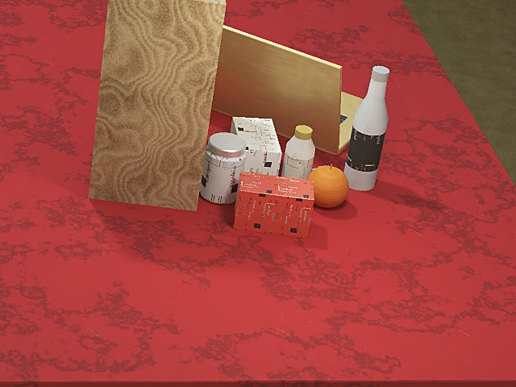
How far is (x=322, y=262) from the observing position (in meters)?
2.635

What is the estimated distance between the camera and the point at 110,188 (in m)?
2.694

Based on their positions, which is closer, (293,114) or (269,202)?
(269,202)

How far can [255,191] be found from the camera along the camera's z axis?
8.691 ft

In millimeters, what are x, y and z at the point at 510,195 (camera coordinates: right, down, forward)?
(469, 4, 2925)

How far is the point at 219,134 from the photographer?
2.736 m

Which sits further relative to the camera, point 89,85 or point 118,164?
point 89,85

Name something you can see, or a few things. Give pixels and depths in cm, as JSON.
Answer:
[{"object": "bottle", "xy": [299, 154], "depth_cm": 278.0}, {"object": "box", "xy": [273, 205], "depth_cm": 265.9}]

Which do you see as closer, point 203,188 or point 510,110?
point 203,188

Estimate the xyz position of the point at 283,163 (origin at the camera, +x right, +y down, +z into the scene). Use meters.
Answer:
(0.045, -0.054, 2.817)

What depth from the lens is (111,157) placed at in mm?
2664

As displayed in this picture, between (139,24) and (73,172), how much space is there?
0.356 metres

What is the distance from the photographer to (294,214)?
2.668 metres

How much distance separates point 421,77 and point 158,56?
0.895 m

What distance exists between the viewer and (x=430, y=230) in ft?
9.106

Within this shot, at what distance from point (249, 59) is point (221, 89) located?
120 millimetres

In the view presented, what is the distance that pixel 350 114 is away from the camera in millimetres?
3090

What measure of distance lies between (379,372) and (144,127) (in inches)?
23.14
